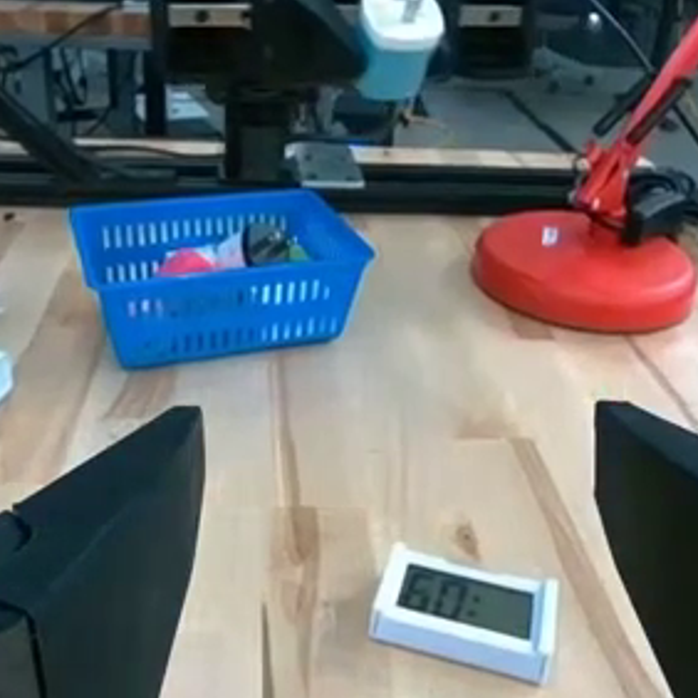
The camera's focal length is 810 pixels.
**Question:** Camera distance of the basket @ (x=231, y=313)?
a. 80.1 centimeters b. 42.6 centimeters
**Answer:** b. 42.6 centimeters

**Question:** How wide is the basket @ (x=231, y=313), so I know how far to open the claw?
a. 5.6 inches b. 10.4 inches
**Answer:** a. 5.6 inches

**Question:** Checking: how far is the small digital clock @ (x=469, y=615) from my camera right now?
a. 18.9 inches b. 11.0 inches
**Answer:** b. 11.0 inches

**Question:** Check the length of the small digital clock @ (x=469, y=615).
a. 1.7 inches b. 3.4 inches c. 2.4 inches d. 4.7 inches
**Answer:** c. 2.4 inches

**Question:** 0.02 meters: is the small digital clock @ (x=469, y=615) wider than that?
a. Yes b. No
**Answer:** a. Yes

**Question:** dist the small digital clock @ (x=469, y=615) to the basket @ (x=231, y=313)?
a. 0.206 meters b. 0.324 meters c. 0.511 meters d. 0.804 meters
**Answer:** a. 0.206 meters

